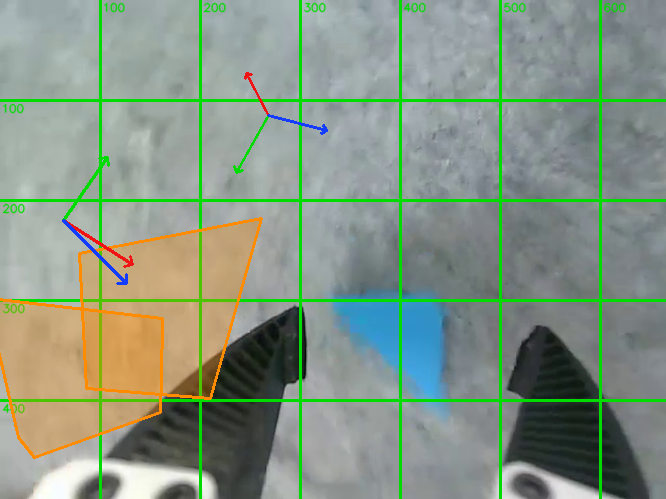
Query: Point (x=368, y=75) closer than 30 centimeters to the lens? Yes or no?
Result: yes
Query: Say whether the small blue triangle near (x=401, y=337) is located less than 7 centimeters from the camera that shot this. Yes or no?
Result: no
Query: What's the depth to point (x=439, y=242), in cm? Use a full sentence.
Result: The camera is separated from point (x=439, y=242) by 14.7 centimeters.
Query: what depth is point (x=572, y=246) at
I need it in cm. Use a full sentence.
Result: Point (x=572, y=246) lies at roughly 14.9 centimeters from the camera.
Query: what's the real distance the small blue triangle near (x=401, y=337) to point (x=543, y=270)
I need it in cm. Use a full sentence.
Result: Going straight from the small blue triangle near (x=401, y=337) to point (x=543, y=270) covers 4.9 centimeters.
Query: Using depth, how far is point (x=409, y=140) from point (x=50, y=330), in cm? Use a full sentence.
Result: Measured point to point, point (x=409, y=140) and point (x=50, y=330) are 12.6 centimeters apart.
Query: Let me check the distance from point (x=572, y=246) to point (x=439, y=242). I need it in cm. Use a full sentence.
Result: The direct distance between point (x=572, y=246) and point (x=439, y=242) works out to 4.2 centimeters.
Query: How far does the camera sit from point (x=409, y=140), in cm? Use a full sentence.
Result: In camera coordinates, point (x=409, y=140) has a depth of 14.3 centimeters.
